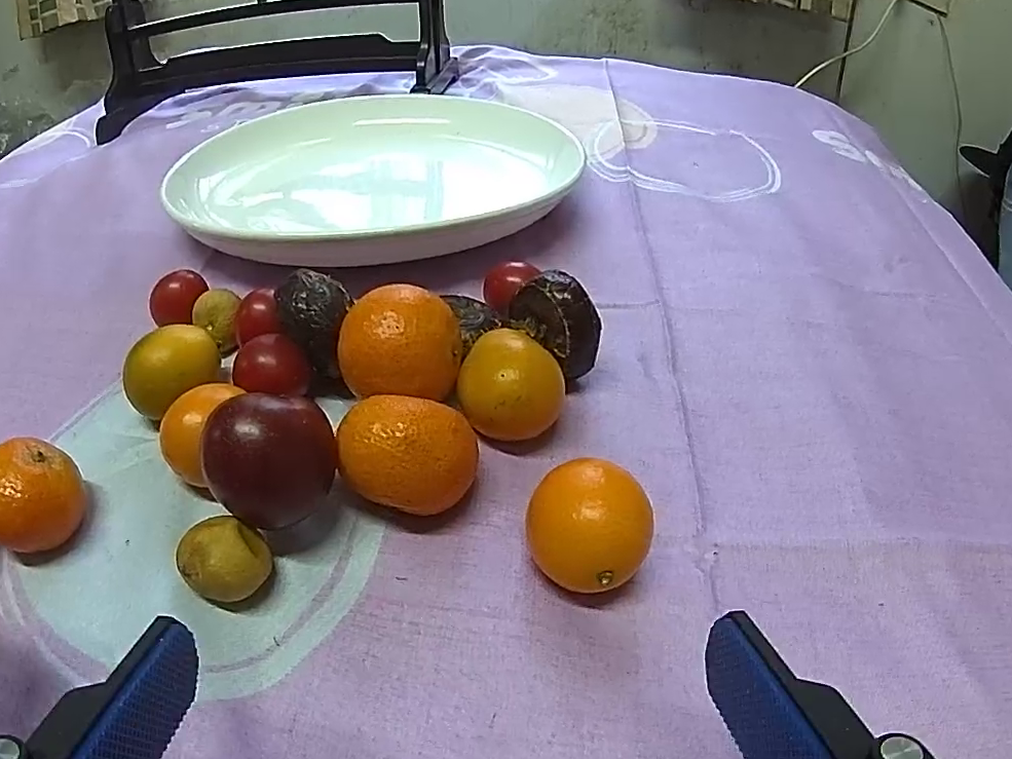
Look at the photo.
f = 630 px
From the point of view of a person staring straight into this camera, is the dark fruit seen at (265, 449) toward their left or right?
Right
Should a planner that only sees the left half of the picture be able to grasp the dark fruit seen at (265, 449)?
Yes
